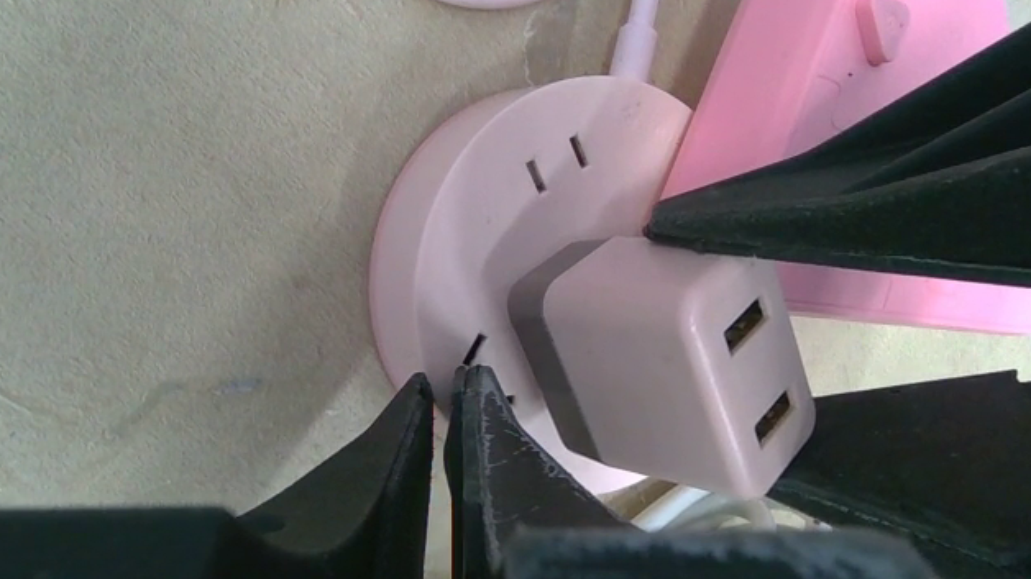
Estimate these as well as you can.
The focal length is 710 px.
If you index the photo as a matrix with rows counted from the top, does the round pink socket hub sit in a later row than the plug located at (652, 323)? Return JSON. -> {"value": "no"}
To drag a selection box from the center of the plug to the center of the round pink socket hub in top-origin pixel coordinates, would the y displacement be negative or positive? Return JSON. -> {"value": "negative"}
